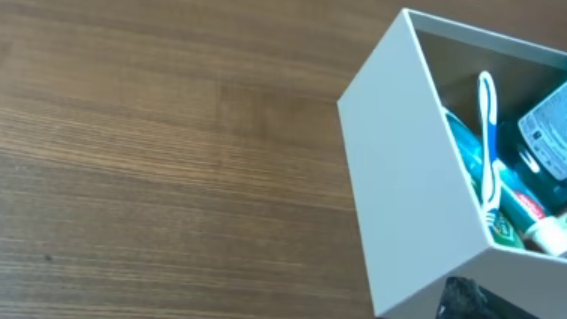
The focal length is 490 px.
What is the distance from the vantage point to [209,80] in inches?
15.05

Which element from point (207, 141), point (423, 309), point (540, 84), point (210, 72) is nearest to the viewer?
point (423, 309)

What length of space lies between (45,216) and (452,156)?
0.228 m

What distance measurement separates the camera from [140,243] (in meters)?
0.282

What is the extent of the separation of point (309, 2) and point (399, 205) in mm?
274

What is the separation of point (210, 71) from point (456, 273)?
232mm

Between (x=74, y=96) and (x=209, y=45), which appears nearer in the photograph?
(x=74, y=96)

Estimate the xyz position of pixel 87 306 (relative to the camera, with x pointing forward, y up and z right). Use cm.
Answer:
(24.9, -7.8, -10.3)

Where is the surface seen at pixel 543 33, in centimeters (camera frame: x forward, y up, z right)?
(65.5, 16.0, 32.2)

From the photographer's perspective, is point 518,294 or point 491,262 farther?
point 518,294

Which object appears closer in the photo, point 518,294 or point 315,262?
point 518,294

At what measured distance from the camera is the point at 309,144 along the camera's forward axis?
1.256ft

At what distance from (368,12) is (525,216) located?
27.6 cm

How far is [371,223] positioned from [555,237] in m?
0.115

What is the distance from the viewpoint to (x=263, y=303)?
0.292 metres

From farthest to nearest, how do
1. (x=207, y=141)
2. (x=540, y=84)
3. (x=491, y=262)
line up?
(x=540, y=84) > (x=207, y=141) > (x=491, y=262)

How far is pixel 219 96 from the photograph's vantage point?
14.84 inches

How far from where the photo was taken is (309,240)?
0.331 m

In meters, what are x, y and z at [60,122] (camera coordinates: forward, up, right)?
(0.306, 0.025, -0.148)

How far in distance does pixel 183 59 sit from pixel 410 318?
0.247 m

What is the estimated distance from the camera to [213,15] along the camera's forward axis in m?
0.435

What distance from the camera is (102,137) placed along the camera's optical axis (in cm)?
31.3

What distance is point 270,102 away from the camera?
0.395m
